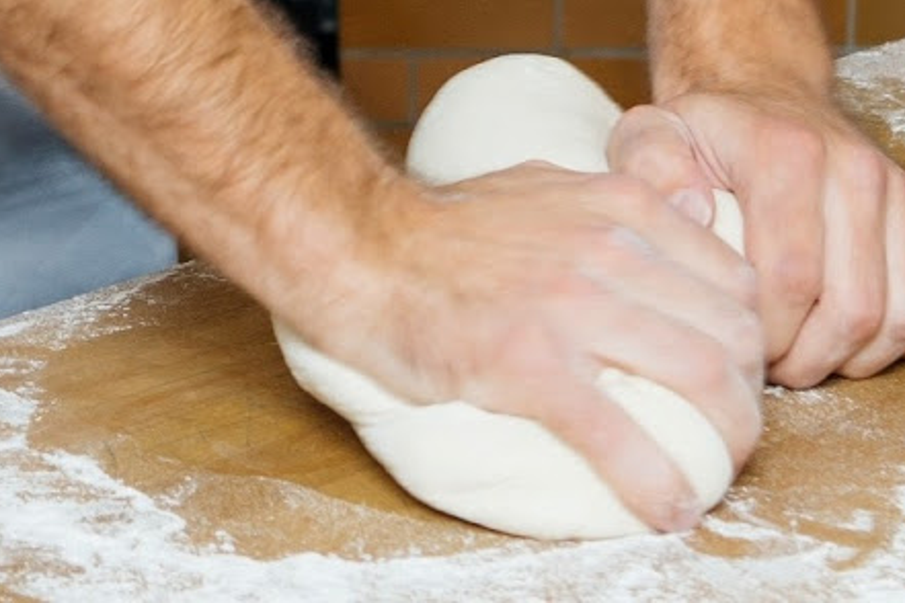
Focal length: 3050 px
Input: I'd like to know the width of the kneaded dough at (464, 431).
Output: The kneaded dough at (464, 431): about 20 cm.
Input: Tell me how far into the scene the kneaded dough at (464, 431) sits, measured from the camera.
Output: Roughly 127 cm.
